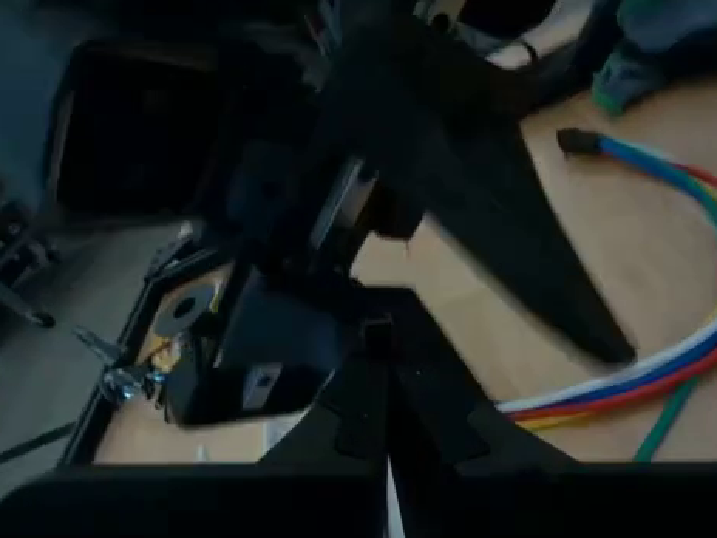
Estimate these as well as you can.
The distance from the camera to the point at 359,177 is 6 in.
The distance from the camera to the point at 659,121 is 15 in.
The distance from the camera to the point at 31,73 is 4 in.
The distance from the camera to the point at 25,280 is 149 in.
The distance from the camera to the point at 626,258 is 12 in.
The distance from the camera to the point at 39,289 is 141 in.
